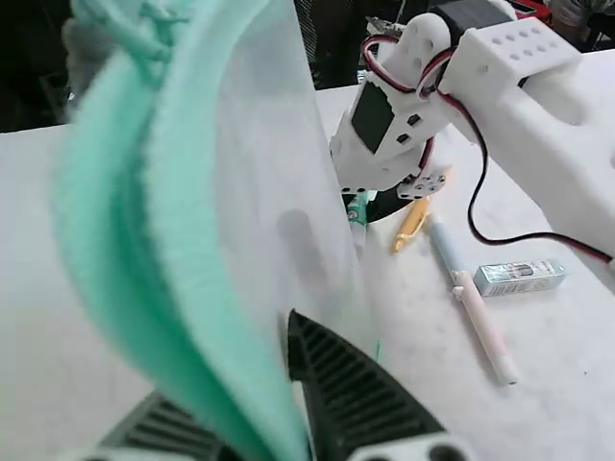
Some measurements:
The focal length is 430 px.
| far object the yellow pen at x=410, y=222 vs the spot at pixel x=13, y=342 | the yellow pen at x=410, y=222 |
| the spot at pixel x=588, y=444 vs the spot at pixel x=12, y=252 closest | the spot at pixel x=588, y=444 |
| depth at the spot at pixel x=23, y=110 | 47.6 inches |
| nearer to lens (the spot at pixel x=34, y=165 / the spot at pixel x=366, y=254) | the spot at pixel x=366, y=254 |
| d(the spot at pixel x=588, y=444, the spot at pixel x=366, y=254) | 6.7 inches |
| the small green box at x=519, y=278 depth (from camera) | 11.7 inches |
